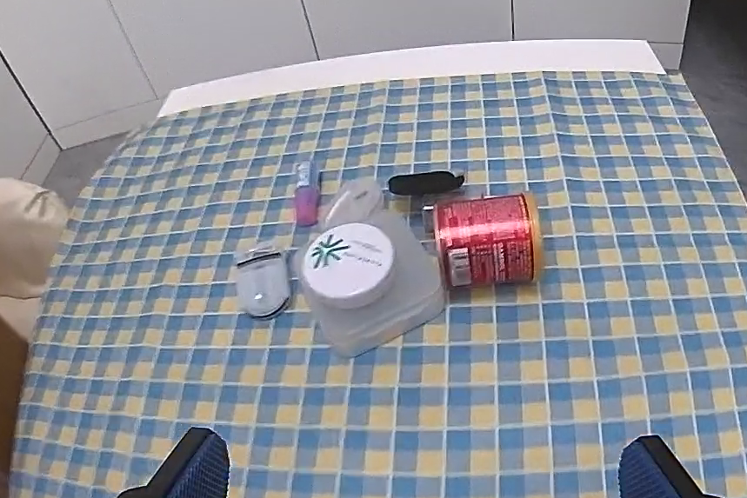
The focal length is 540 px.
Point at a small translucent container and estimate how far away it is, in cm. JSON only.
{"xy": [371, 309], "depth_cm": 31.6}
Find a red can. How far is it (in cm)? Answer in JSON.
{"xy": [487, 239], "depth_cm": 30.8}
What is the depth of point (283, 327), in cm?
35.1
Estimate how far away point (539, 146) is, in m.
0.419
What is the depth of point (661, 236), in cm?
35.4
